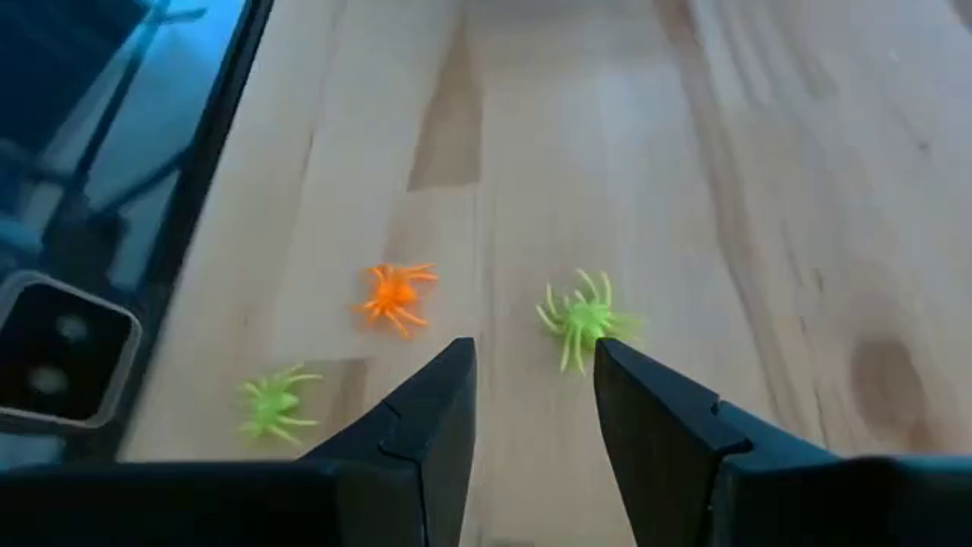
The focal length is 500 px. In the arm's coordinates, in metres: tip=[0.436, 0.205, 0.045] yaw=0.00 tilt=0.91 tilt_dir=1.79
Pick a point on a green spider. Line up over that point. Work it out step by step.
Green spider: at (588, 321)
Going straight down, the gripper lands at: (572, 410)
Error right in the picture ≈ 0.008 m
Error up in the picture ≈ 0.028 m
Picture right, in the arm's axes = (cos(yaw), sin(yaw)) = (cos(0.00), sin(0.00)) = (1.000, 0.000)
Picture up, in the arm's axes = (-sin(yaw), cos(yaw)) = (0.000, 1.000)
Move = error right × picture right + error up × picture up = 0.008 × (1.000, 0.000) + 0.028 × (0.000, 1.000) = (0.008, 0.028) m
Target = tip + move = (0.436, 0.205) + (0.008, 0.028) = (0.444, 0.233) m
Length of the move = √(0.008² + 0.028²) = 0.029 m
Lined up before moving (within 0.02 m)? 0.029 ≥ 0.02, so no
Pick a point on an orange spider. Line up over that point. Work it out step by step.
Orange spider: at (397, 295)
Going straight down, the gripper lands at: (572, 410)
Error right in the picture ≈ -0.060 m
Error up in the picture ≈ 0.044 m
Picture right, in the arm's axes = (cos(yaw), sin(yaw)) = (cos(0.00), sin(0.00)) = (1.000, 0.000)
Picture up, in the arm's axes = (-sin(yaw), cos(yaw)) = (0.000, 1.000)
Move = error right × picture right + error up × picture up = -0.060 × (1.000, 0.000) + 0.044 × (0.000, 1.000) = (-0.060, 0.044) m
Target = tip + move = (0.436, 0.205) + (-0.060, 0.044) = (0.376, 0.249) m
Length of the move = √((-0.060)² + 0.044²) = 0.074 m
Lined up before moving (within 0.02 m)? 0.074 ≥ 0.02, so no
